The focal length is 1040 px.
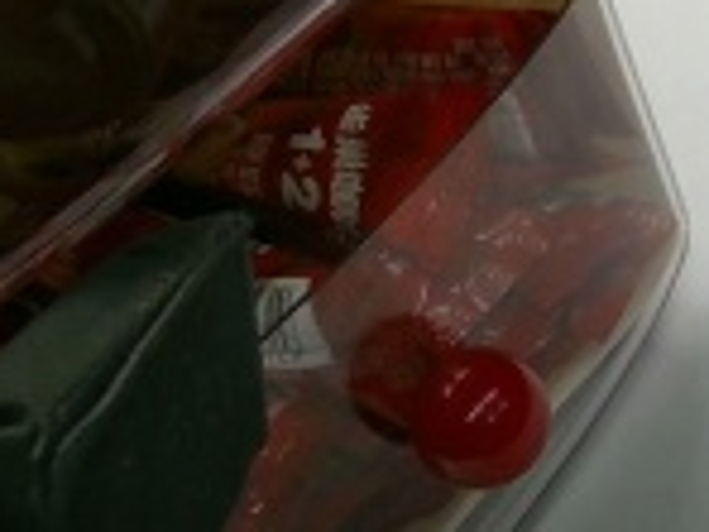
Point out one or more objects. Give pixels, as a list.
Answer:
- clear drawer [514, 98]

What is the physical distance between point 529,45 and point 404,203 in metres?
0.031

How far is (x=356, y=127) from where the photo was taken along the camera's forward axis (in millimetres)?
141

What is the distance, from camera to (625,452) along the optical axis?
0.184 m

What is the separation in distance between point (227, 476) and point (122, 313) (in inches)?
0.75

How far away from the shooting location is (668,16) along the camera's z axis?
26.7 cm

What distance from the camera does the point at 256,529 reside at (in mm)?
132

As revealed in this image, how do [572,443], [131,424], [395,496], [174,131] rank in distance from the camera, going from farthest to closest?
1. [572,443]
2. [395,496]
3. [174,131]
4. [131,424]

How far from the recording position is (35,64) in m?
0.100

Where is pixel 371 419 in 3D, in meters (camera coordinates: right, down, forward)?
(0.003, 0.020, 0.142)

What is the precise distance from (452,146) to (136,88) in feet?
0.158

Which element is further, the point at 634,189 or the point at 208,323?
the point at 634,189

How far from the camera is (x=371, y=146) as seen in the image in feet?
0.461

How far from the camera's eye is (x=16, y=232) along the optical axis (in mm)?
115

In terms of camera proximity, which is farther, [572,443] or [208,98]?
[572,443]

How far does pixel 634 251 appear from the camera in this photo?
0.169 m

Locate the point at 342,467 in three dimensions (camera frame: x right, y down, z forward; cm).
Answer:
(-0.1, 2.6, 14.3)
